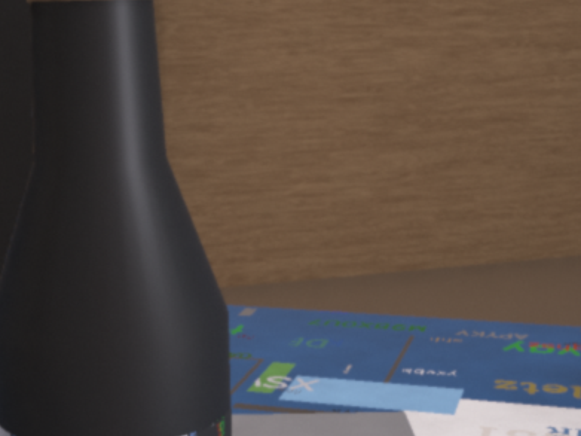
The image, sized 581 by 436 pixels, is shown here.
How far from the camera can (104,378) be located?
0.249 m

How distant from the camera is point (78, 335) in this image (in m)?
0.249

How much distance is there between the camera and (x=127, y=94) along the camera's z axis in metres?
0.255

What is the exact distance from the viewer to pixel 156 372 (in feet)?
0.830

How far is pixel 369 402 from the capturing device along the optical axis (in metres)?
0.614

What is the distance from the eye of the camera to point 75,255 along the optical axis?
25.2cm
